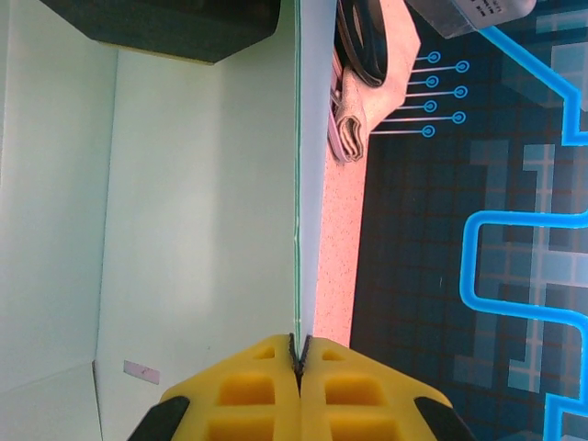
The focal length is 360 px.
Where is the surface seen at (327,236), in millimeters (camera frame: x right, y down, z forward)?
(37, 14, 412)

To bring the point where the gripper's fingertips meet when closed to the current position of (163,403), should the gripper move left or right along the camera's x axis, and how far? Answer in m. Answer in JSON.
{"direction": "left", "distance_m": 0.024}

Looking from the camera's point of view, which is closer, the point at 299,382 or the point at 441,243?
the point at 299,382

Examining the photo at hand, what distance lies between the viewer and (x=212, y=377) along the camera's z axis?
0.227ft

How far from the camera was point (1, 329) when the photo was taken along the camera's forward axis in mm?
153

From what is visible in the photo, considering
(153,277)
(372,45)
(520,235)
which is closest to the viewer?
(153,277)

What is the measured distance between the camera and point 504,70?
0.481 metres

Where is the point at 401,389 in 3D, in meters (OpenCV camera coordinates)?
(0.019, 0.030, 0.064)

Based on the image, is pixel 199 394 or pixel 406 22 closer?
pixel 199 394

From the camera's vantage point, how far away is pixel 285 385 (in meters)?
0.066

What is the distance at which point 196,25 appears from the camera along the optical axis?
9.0cm

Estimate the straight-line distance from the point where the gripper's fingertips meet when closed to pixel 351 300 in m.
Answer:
0.439

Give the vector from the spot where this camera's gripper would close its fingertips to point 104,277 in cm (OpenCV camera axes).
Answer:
(-10.4, -0.6, 9.9)

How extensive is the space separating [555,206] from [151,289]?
1.576ft

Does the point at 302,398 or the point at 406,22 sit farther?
the point at 406,22

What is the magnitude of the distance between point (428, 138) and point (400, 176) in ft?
0.220

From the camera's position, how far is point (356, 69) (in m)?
0.368

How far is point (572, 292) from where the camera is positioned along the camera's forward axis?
1.410 ft

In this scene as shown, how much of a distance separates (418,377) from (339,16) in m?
0.451

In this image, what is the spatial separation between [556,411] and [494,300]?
0.461 ft

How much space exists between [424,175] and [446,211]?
59mm

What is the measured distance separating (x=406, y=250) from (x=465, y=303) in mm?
103

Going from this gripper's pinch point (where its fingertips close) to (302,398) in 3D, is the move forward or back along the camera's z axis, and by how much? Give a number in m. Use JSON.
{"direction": "back", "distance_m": 0.031}

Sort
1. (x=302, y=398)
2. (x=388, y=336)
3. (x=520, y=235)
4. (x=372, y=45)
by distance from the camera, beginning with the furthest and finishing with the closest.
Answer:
(x=388, y=336) → (x=520, y=235) → (x=372, y=45) → (x=302, y=398)

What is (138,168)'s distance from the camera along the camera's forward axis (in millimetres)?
179

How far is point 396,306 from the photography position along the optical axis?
510mm

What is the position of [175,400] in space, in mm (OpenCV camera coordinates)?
(-20, 30, 61)
